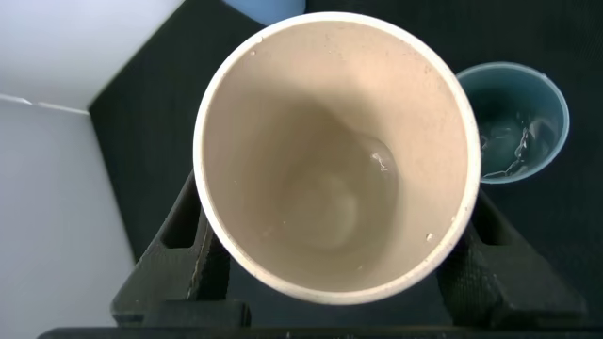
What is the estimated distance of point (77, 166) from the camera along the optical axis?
19.27 inches

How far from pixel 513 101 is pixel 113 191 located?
54.9cm

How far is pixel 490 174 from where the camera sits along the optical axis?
0.25 m

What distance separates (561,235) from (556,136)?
0.10 meters

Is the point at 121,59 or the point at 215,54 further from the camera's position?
the point at 121,59

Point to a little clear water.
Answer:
(378,165)

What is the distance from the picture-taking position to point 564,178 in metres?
0.23

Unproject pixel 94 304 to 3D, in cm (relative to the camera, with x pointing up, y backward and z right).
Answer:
(-18.9, -41.8, -27.9)

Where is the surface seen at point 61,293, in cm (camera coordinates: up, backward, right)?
(-16.3, -39.3, -30.6)

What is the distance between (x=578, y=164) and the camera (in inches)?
9.10

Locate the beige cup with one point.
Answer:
[335, 154]

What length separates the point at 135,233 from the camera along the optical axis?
466 mm

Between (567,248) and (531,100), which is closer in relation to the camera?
(531,100)

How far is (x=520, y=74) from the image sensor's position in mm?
176

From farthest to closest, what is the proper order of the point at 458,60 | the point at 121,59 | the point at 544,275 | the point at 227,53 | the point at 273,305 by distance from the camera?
the point at 121,59
the point at 227,53
the point at 273,305
the point at 458,60
the point at 544,275

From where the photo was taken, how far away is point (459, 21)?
0.27 metres

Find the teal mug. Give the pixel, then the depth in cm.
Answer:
(518, 122), 23.4 cm

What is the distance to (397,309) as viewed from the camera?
28.0 cm

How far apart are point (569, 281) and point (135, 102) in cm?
57.3

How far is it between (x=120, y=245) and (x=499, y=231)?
0.53 meters
